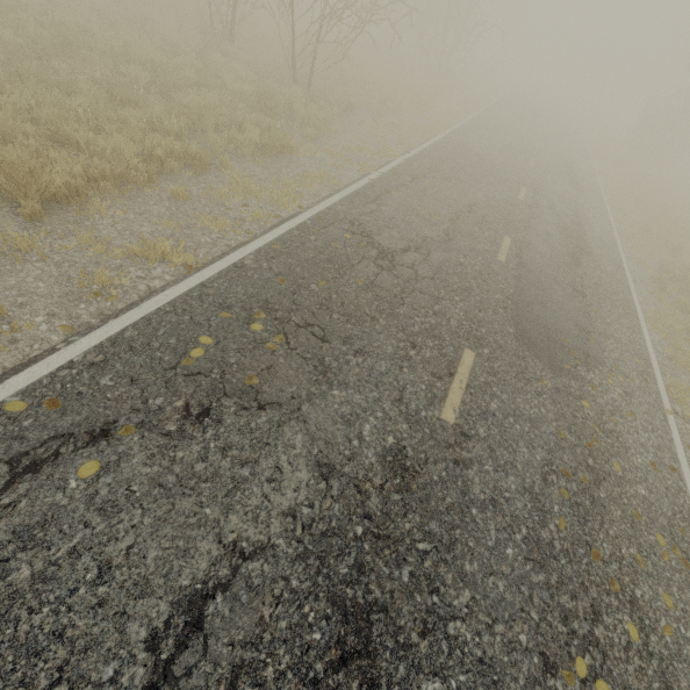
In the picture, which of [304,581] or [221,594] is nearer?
[221,594]

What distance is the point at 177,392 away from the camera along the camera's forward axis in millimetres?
3656

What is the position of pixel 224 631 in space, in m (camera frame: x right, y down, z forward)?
(-0.81, 1.94, 2.51)

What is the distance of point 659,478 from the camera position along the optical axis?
502 centimetres

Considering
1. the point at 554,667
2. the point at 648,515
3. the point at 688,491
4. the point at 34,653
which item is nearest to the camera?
the point at 34,653

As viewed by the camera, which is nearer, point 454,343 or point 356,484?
point 356,484

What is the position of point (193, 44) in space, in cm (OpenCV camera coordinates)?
(-459, -910, 1149)

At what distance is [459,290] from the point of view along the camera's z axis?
6565mm

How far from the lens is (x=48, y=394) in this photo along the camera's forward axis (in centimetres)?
332

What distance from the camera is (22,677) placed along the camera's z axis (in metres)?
2.13

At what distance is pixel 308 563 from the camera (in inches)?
115

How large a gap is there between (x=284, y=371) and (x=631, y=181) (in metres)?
25.8

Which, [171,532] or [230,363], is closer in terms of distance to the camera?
[171,532]

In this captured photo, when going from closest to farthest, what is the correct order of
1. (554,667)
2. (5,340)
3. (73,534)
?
(73,534) → (554,667) → (5,340)

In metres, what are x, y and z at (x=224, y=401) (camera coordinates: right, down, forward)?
(-1.20, 0.56, 3.72)

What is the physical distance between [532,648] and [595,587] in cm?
108

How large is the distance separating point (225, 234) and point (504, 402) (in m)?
4.79

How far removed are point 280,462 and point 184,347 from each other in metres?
1.67

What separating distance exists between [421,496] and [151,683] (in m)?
2.42

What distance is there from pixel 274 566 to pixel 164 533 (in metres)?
0.87

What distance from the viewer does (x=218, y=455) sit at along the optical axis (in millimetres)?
3324

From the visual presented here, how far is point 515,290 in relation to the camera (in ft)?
23.8

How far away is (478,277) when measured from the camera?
7141 mm
